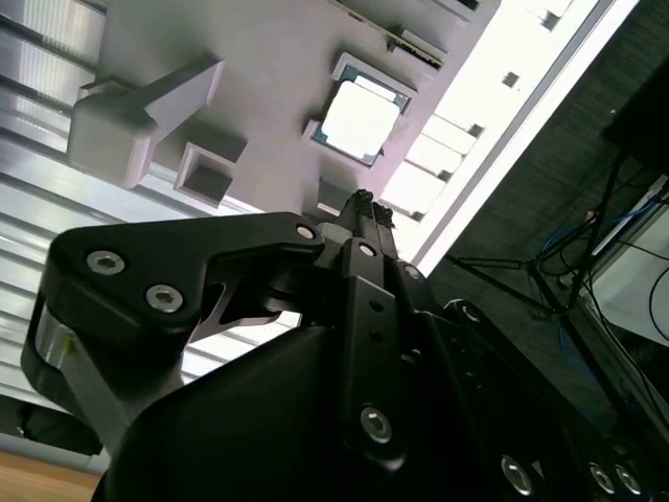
[request] How much more distant from the viewpoint is the spot at column 411, row 266 than the spot at column 99, row 297? Use a full sentence.
[reply] The distance from the camera to the spot at column 411, row 266 exceeds that to the spot at column 99, row 297 by 62mm.
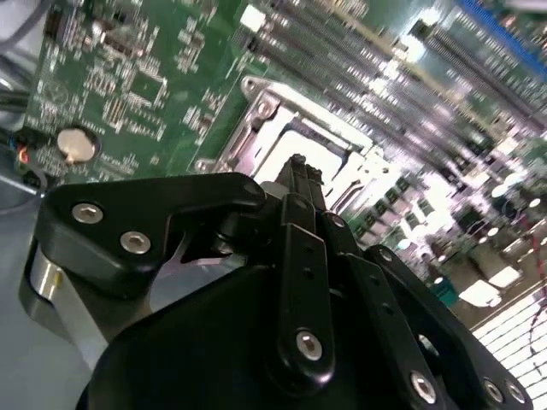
[request] How much more distant from the viewpoint is the spot at column 261, row 53 than the spot at column 402, row 343? Use a full sentence.
[reply] The distance from the camera to the spot at column 261, row 53 exceeds that to the spot at column 402, row 343 by 93mm.
